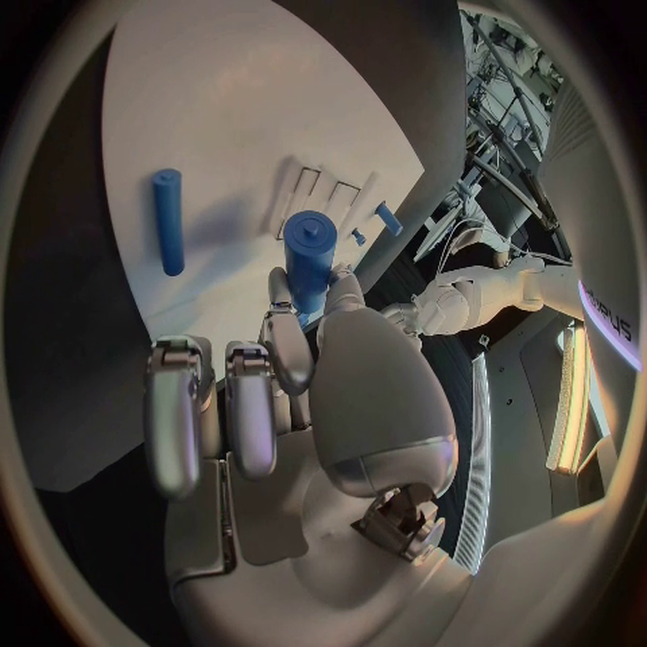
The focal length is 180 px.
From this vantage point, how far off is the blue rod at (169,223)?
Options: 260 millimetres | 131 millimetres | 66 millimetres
66 millimetres
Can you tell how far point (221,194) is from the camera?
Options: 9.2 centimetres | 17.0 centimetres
9.2 centimetres
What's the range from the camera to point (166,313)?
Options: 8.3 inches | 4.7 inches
4.7 inches
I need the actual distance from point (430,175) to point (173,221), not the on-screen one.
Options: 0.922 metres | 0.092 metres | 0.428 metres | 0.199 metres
0.428 metres
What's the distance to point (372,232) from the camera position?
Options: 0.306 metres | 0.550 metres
0.306 metres
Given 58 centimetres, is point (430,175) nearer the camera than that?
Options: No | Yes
Yes
